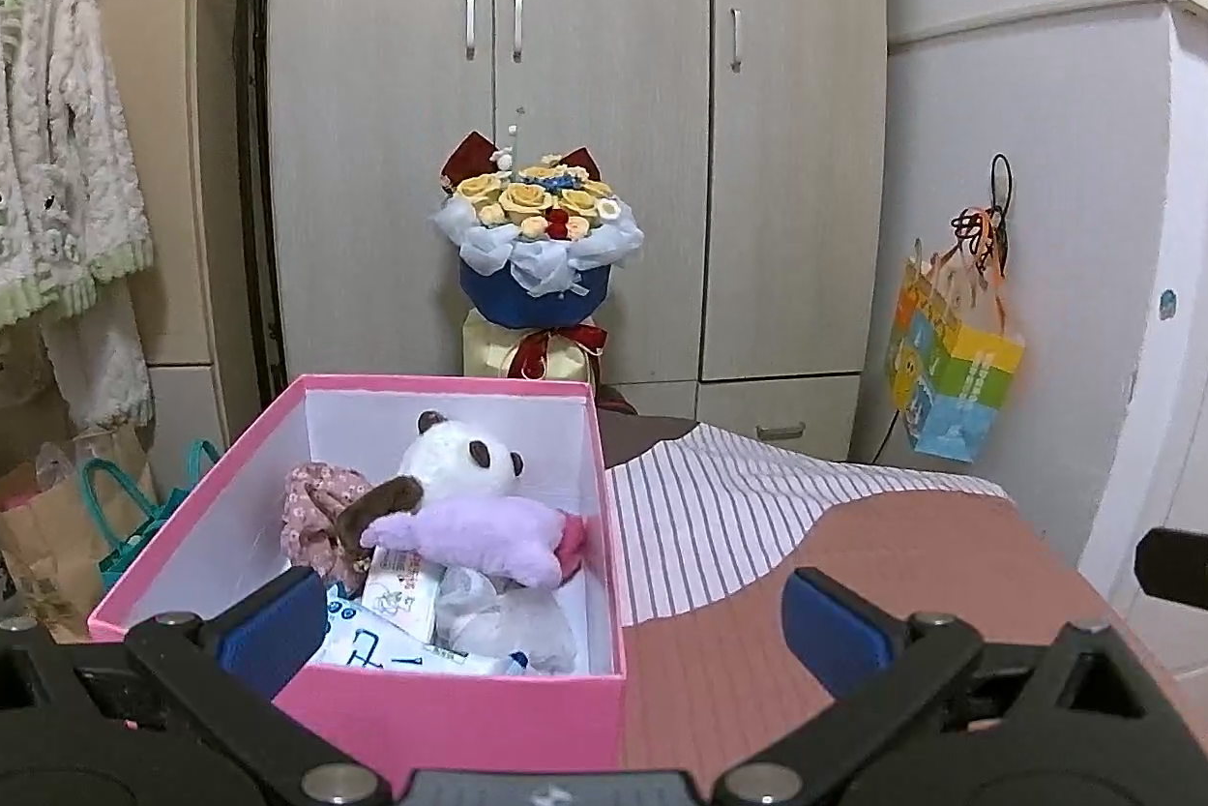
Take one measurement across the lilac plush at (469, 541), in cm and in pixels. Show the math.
True span: about 3.8 cm
Edges: (463, 566), (480, 497)
Apparent span = sqrt((480 - 463)^2 + (566 - 497)^2) = 71 px
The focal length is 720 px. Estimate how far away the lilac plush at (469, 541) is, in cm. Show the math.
Depth = focal length * true span / apparent span = 720 * 3.8 / 71 = 38.5 cm
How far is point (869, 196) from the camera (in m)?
1.18
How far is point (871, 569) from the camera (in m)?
0.47
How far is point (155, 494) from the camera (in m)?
1.15
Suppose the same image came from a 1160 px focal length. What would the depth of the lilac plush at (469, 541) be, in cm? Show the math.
Depth = focal length * true span / apparent span = 1160 * 3.8 / 71 = 62.1 cm
